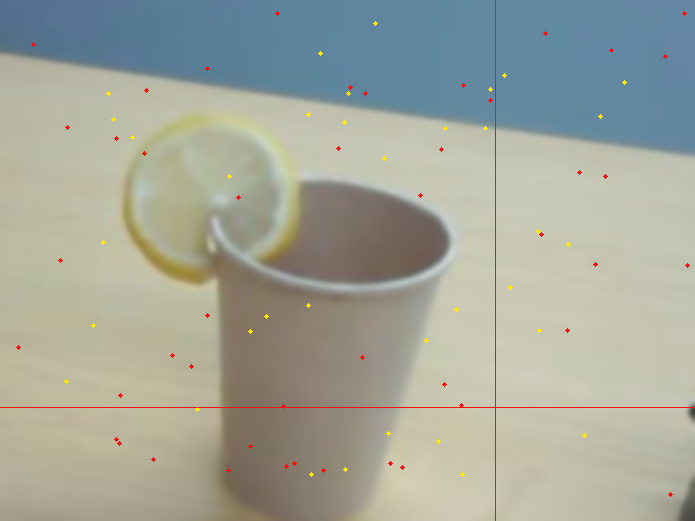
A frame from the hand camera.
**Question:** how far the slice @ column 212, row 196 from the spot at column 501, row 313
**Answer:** about 0.203 m

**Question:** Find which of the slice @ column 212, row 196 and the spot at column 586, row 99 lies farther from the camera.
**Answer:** the spot at column 586, row 99

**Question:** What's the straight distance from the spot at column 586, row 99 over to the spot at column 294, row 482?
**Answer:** about 0.449 m

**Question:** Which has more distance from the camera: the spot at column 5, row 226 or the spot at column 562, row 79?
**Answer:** the spot at column 562, row 79

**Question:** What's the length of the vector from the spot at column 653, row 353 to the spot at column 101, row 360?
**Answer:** about 0.236 m

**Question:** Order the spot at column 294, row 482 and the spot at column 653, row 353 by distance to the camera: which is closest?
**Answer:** the spot at column 294, row 482

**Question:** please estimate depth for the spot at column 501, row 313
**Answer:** about 0.482 m

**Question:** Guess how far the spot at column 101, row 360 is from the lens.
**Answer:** about 0.405 m

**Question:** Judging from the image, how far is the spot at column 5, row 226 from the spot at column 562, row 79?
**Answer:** about 0.373 m

